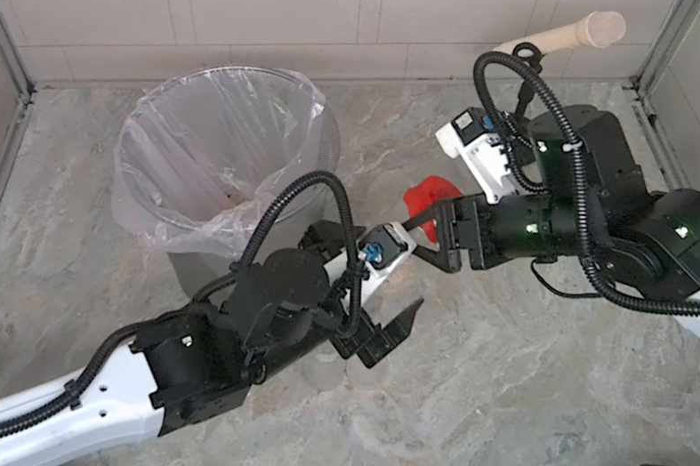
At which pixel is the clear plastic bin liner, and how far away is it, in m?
(193, 150), 0.889 m
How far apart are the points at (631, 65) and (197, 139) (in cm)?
85.2
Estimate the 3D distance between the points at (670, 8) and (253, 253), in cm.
96.3
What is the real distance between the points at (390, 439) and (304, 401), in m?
0.12
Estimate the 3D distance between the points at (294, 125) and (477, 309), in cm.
37.7
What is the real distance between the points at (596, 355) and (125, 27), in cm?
91.2
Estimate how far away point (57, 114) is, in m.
1.18
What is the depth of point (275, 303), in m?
0.49
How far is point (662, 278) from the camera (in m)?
0.47
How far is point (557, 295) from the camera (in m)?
0.59
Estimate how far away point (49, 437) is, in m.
0.45
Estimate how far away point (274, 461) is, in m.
0.81
